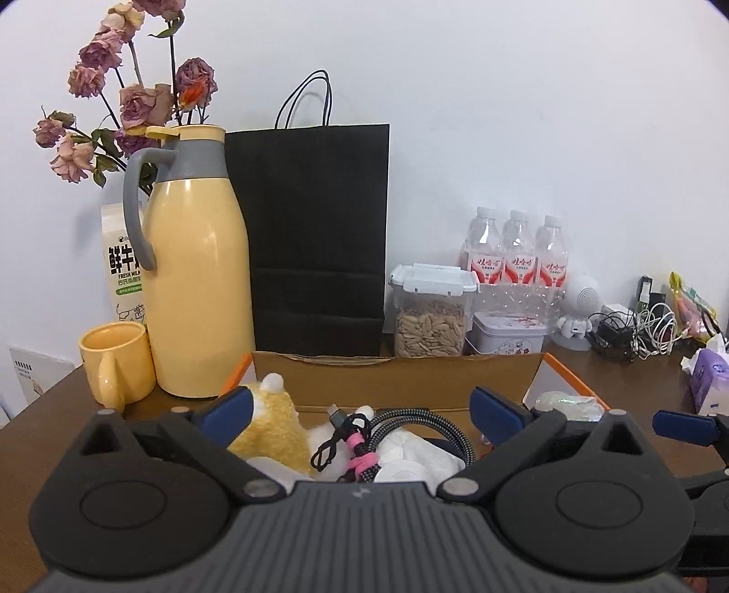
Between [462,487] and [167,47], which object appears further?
[167,47]

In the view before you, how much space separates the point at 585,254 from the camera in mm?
552

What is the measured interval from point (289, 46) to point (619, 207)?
696mm

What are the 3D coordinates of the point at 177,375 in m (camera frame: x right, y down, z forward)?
(-0.216, 0.082, 0.350)

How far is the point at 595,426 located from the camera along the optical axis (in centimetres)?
7.6

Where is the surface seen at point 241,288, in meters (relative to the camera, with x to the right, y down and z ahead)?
(-0.142, -0.019, 0.383)

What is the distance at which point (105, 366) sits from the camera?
28.3cm

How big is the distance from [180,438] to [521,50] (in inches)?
27.89

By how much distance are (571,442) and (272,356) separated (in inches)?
11.79

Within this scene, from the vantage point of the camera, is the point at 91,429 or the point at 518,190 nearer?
the point at 91,429

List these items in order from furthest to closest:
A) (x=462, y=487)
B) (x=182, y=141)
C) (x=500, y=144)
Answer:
1. (x=500, y=144)
2. (x=182, y=141)
3. (x=462, y=487)

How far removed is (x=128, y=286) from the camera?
0.416 metres

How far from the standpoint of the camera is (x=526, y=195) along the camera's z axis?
1.732 ft

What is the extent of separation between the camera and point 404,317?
1.524ft

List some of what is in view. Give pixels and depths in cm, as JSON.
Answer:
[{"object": "seed jar", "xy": [431, 315], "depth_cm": 45.4}, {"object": "black paper bag", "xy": [315, 228], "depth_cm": 45.1}, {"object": "milk carton", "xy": [123, 269], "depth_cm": 40.6}, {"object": "yellow plush toy", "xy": [274, 422], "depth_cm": 19.8}, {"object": "orange-edged cardboard box", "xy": [392, 372], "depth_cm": 34.6}, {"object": "yellow mug", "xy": [116, 361], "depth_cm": 30.5}]

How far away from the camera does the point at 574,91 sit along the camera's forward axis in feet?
1.503

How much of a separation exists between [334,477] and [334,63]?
59.1 cm

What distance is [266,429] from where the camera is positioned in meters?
0.194
